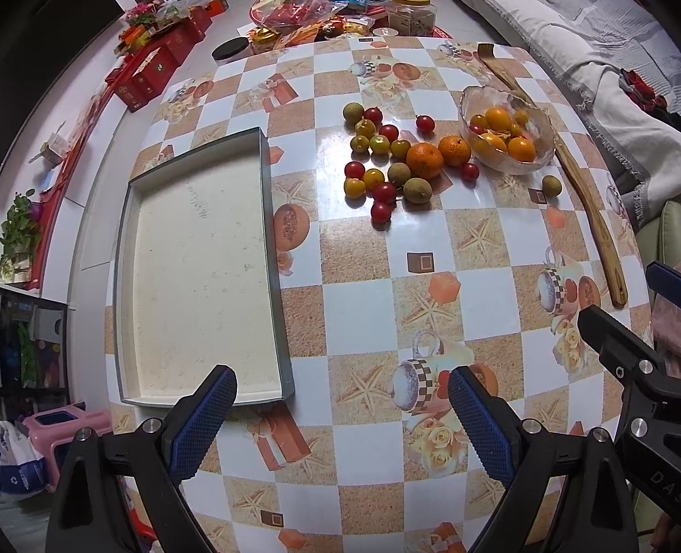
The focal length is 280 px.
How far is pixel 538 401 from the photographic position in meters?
0.21

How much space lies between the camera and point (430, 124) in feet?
0.92

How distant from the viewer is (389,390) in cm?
23.2

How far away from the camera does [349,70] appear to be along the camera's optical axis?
342mm

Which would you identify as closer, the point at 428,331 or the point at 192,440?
the point at 192,440

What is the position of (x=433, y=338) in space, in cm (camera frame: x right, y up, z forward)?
(8.6, -5.6, 23.9)

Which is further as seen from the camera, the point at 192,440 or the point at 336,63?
the point at 336,63

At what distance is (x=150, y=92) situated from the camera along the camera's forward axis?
1.28 metres

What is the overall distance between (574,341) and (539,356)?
54 mm

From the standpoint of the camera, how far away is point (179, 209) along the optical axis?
0.30 metres

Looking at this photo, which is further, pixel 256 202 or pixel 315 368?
pixel 256 202

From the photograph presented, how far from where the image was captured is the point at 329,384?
240 mm

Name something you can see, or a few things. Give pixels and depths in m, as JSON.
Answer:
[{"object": "tray", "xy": [196, 280], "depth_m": 0.276}]

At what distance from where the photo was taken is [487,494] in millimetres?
189

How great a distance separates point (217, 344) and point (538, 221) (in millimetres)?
377

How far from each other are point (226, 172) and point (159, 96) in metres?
1.92

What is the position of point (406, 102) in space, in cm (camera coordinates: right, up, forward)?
(8.8, 23.5, 31.1)

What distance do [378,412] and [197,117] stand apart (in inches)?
19.37
